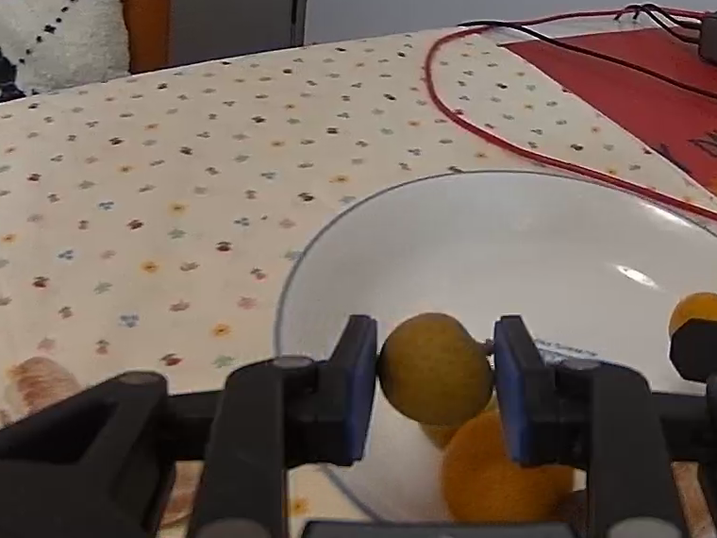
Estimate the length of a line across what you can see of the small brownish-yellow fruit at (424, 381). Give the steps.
True size ≈ 2.1 cm
Endpoints: (396, 409), (471, 337)
Size in pixels = √((471 − 396)² + (409 − 337)²) = 104 px
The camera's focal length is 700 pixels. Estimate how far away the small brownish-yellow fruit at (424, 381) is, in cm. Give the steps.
Depth = focal length × true size / size in pixels = 700 × 2.1 / 104 = 14.1 cm
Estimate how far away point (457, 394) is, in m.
0.13
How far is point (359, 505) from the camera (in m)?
0.17
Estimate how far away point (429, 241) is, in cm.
30.5
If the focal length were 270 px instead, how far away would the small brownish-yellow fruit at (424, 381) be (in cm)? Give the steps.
Depth = focal length × true size / size in pixels = 270 × 2.1 / 104 = 5.5 cm
